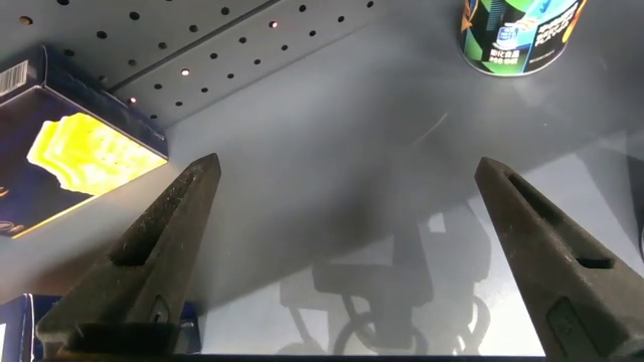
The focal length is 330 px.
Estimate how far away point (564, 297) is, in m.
0.080
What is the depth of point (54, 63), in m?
0.190
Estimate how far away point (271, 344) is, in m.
0.182
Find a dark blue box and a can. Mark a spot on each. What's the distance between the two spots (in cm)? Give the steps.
Dark blue box: pixel (82, 144), depth ≈ 21.8 cm
Can: pixel (515, 30), depth ≈ 18.2 cm
Offset across the image ≈ 27.4 cm
Depth offset = 21.8 − 18.2 = 3.6 cm
Distance = √(offset across the image² + depth offset²) = √(27.4² + 3.6²) = 27.6 cm
